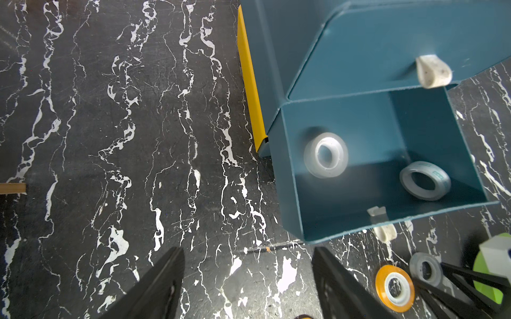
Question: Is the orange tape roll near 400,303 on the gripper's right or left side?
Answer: Looks like right.

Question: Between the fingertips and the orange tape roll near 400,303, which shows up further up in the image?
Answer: The fingertips are further up in the image.

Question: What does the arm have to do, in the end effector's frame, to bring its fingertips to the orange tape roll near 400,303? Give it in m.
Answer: The gripper should go 0.214 m to the right, 0.203 m down and 0.075 m forward.

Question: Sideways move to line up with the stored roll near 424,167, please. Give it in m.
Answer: Around 0.191 m to the right.

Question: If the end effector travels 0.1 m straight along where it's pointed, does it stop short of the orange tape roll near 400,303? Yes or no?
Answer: no

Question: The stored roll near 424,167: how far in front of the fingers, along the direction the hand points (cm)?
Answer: The stored roll near 424,167: 10.6 cm.

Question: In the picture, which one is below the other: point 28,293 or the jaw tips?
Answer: In the picture, point 28,293 is below the jaw tips.

